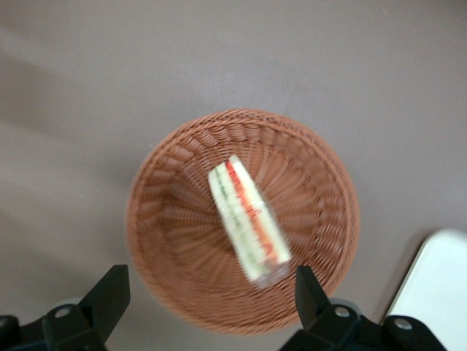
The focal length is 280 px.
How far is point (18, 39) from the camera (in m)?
0.37
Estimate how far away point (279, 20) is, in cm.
37.2
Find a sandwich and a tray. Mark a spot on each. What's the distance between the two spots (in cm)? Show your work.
Sandwich: pixel (247, 219), depth ≈ 30.8 cm
Tray: pixel (438, 292), depth ≈ 42.3 cm
Difference in the image plane ≈ 31.7 cm
Depth difference = 42.3 − 30.8 = 11.5 cm
Distance = √(difference in the image plane² + depth difference²) = √(31.7² + 11.5²) = 33.7 cm
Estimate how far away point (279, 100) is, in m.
0.39
